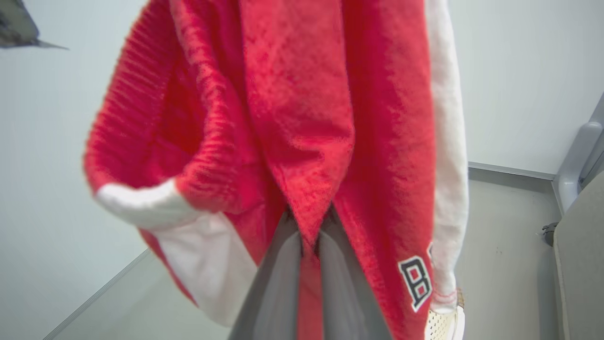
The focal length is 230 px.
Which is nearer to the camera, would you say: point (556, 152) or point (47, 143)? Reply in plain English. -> Looks like point (47, 143).
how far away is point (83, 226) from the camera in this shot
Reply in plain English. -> Looks like 21.3 inches.
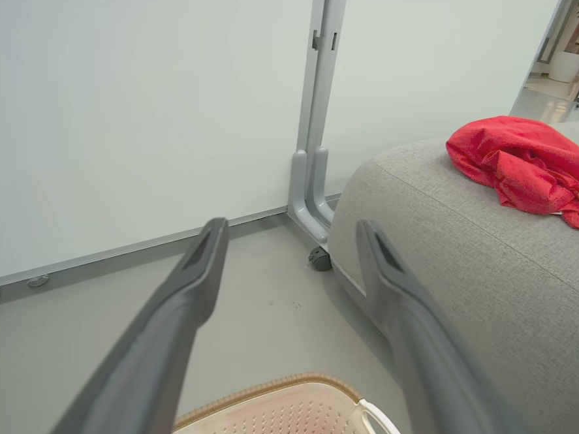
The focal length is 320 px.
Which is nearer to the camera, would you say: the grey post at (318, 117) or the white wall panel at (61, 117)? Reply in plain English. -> Looks like the white wall panel.
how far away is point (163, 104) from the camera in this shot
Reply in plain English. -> Looks like 22.0 inches.
